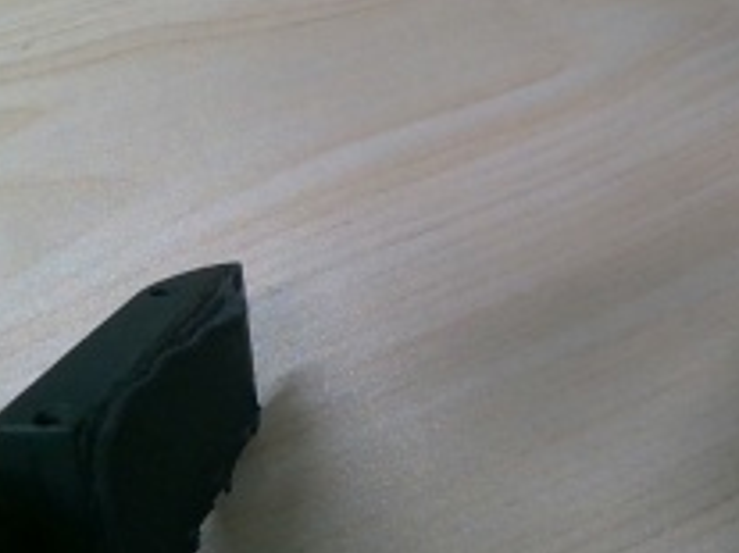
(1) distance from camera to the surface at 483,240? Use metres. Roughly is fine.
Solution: Roughly 0.12 metres.
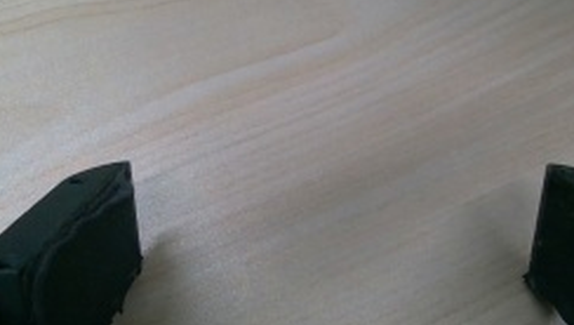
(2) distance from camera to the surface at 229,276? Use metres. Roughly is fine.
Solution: Roughly 0.10 metres.
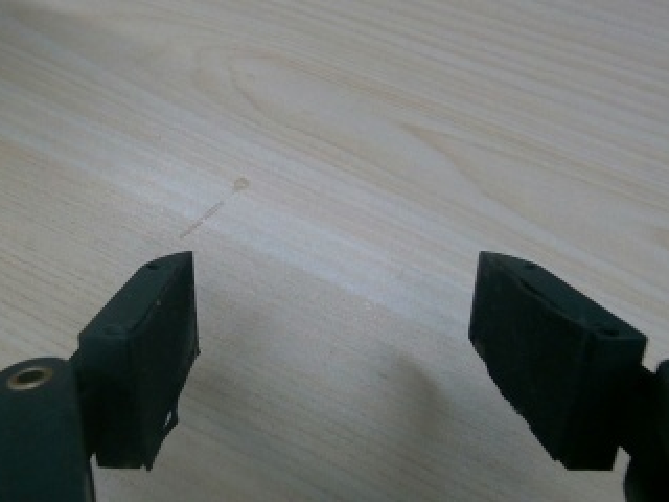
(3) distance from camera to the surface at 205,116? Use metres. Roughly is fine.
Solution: Roughly 0.15 metres.
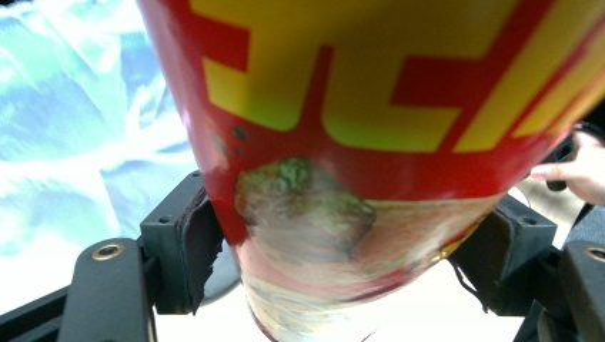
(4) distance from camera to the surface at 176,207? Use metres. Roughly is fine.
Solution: Roughly 0.07 metres.
